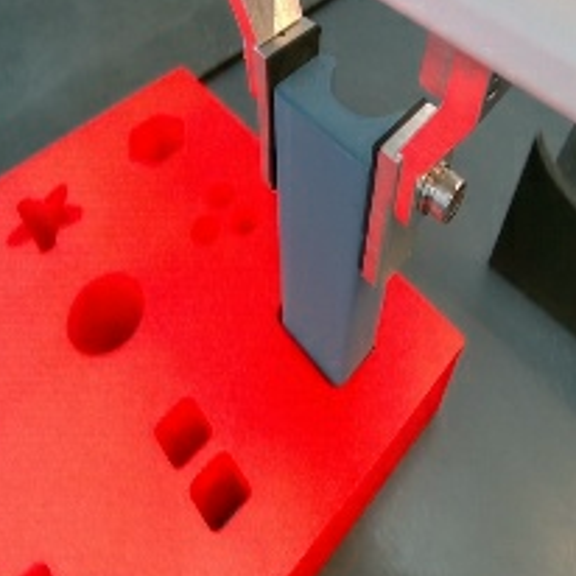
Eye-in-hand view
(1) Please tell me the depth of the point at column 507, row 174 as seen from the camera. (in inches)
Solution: 12.3 in or so.
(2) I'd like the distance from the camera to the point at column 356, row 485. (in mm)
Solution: About 167 mm from the camera.
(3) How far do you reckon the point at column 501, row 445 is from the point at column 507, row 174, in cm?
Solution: Estimated: 16.1 cm.
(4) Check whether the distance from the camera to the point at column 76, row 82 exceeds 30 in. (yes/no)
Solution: No.
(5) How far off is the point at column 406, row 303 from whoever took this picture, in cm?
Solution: Roughly 20.4 cm.
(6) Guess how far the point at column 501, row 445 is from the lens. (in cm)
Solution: Somewhere near 22.0 cm.
